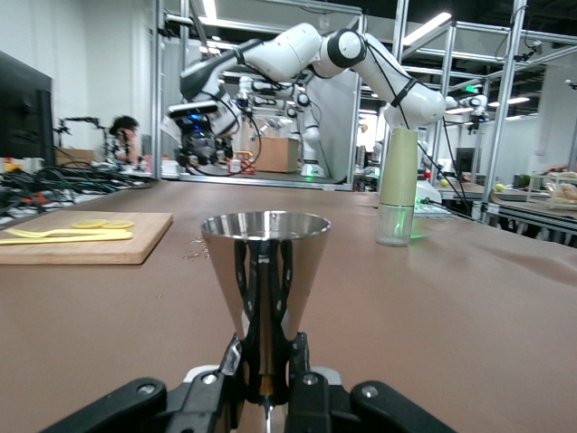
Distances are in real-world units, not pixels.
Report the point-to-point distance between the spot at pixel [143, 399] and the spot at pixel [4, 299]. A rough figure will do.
The vector from the spot at pixel [143, 399] to the spot at pixel [4, 299] has a length of 36cm.
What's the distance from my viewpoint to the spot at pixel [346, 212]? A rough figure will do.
The spot at pixel [346, 212] sits 113cm from the camera.
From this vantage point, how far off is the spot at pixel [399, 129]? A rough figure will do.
In this image, the depth of the spot at pixel [399, 129] is roughly 69cm.
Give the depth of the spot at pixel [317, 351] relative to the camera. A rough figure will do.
The spot at pixel [317, 351] lies at roughly 30cm from the camera.
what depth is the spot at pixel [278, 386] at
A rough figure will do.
Measured from the camera, the spot at pixel [278, 386] is 13cm away.
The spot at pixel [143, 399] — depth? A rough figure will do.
The spot at pixel [143, 399] lies at roughly 10cm from the camera.
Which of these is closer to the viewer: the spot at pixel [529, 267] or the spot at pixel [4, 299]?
Comparing how far the spot at pixel [529, 267] and the spot at pixel [4, 299] are from the camera, the nearer is the spot at pixel [4, 299].
